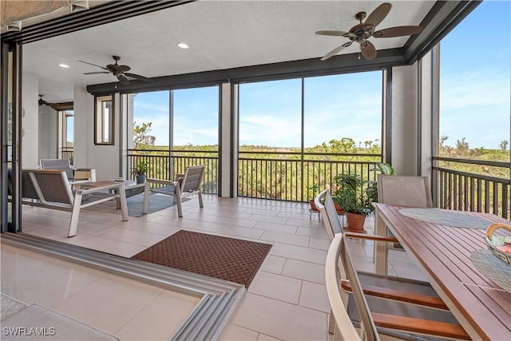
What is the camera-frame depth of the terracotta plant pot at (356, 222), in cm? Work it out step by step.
Edge pixels: (356, 213), (356, 232)
True size across the line of sight ~ 24.7 cm
Size in the image = 232 - 213 = 19 px
Focal length ~ 220 px
Depth = focal length * true size / size in the image = 220 * 24.7 / 19 = 286.0 cm
